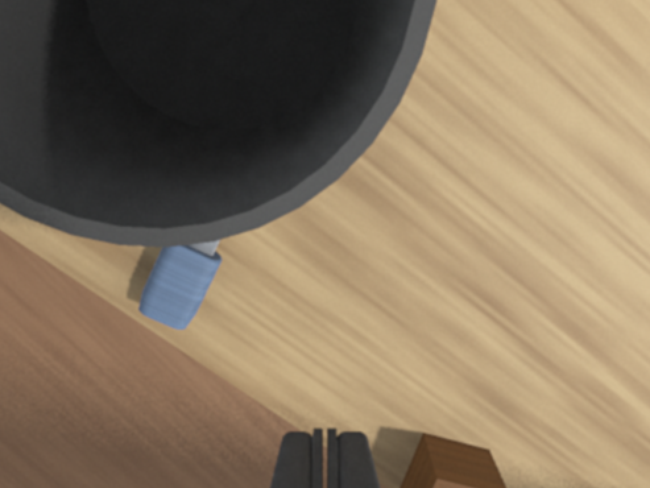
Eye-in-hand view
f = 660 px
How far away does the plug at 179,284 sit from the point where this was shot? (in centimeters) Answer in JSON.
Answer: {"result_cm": 20.7}
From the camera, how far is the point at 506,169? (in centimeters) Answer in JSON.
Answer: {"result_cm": 20.9}
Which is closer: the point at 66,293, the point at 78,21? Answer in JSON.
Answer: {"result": "point at 78,21"}
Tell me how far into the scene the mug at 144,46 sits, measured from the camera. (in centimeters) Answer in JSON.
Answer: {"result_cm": 19.0}
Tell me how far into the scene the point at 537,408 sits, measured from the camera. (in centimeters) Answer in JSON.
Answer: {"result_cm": 23.7}
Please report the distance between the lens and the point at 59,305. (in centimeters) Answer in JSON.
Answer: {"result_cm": 21.9}
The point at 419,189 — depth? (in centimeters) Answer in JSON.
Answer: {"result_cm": 21.0}
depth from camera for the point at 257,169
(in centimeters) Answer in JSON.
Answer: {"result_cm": 13.1}
